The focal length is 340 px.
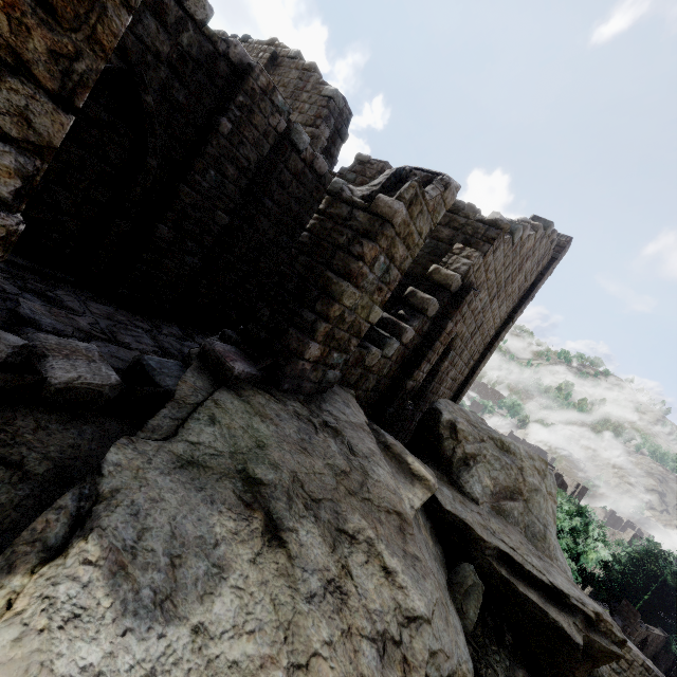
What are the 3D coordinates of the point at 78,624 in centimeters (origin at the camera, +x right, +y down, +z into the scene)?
(-113, 125, 148)

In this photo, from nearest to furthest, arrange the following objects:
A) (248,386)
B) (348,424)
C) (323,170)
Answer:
(248,386), (348,424), (323,170)

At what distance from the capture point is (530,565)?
770 cm

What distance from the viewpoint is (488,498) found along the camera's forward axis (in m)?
9.11

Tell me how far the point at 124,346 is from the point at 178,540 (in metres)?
4.81

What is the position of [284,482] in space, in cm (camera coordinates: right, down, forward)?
(-51, 134, 314)

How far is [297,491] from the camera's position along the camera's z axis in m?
3.22

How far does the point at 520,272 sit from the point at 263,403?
1379 centimetres

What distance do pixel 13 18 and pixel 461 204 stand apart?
34.2 feet

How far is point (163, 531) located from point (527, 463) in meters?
11.8

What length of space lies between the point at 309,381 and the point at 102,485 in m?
3.40

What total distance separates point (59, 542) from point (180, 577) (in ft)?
2.17

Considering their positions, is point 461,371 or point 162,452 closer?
point 162,452

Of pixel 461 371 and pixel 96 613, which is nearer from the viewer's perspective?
pixel 96 613

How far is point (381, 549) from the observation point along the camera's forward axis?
3.15m

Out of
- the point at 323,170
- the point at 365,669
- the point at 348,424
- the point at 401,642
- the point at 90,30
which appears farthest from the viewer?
the point at 323,170

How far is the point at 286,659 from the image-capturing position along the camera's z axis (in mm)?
1917

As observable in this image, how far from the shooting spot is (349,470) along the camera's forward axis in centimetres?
398

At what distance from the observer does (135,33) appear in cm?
584

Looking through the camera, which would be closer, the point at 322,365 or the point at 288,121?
the point at 322,365

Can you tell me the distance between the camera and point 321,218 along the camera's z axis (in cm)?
533

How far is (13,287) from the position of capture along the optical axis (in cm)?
547

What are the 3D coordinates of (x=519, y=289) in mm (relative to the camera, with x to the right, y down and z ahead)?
(8625, -2339, 16094)
